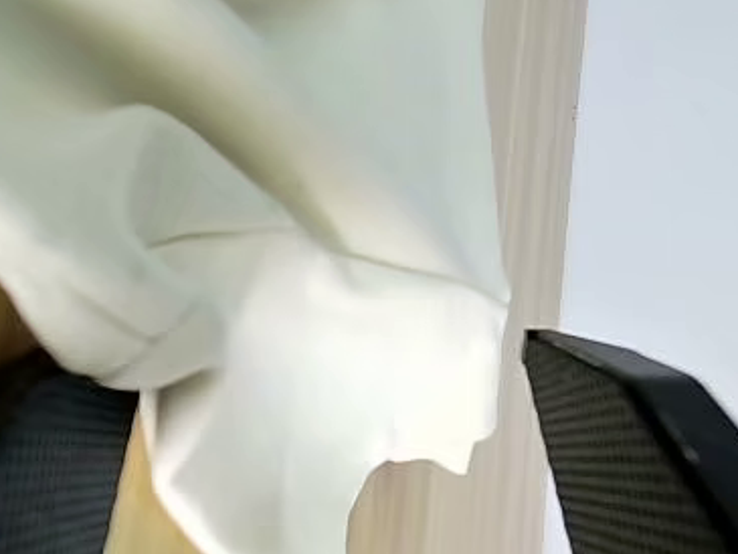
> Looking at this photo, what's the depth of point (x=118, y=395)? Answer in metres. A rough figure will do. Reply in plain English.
Maybe 0.07 m.
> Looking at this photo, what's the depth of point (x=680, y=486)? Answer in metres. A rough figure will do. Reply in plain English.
Maybe 0.07 m.
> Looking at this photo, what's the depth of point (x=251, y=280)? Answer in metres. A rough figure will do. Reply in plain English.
Maybe 0.11 m.
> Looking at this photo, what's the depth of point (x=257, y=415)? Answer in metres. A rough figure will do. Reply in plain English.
Maybe 0.12 m.
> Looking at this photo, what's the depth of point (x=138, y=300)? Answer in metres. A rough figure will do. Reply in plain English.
Maybe 0.07 m.
